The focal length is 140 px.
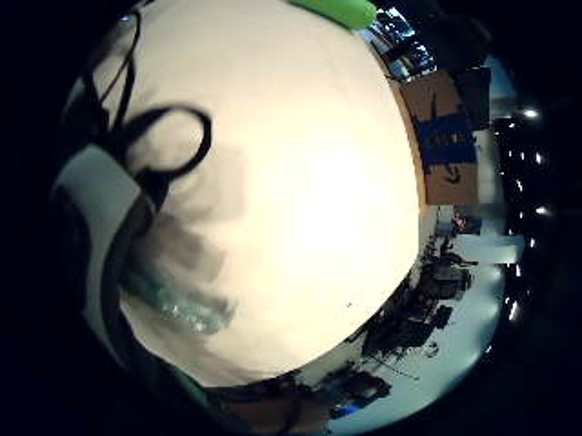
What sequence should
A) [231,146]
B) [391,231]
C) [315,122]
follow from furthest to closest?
[391,231] → [315,122] → [231,146]

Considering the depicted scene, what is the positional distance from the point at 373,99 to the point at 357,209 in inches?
5.38

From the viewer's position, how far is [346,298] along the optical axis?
0.12 meters

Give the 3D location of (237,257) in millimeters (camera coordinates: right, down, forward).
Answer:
(-31, 32, 71)

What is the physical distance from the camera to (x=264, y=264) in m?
0.08

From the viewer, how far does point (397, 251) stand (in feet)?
0.51

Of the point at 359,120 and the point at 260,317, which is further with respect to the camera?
the point at 359,120

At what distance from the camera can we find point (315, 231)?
0.10 m

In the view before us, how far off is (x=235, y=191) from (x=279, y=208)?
2.7 centimetres

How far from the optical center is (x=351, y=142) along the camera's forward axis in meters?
0.11

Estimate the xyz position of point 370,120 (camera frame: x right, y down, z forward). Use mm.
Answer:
(80, -82, 124)

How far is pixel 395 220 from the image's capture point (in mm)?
147

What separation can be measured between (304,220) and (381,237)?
10.0 cm

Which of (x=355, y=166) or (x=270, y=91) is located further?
(x=355, y=166)

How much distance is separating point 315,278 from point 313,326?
58 mm

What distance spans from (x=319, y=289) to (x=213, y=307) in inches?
3.06

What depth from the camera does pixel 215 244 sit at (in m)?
0.07

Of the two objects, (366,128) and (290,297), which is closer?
(290,297)

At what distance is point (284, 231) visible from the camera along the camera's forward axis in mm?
84

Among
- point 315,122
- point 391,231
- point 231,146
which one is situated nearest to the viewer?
point 231,146

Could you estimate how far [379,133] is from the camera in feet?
0.43

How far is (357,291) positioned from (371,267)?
0.03m

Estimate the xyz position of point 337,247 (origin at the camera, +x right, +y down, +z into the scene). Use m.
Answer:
(0.034, 0.039, 0.105)
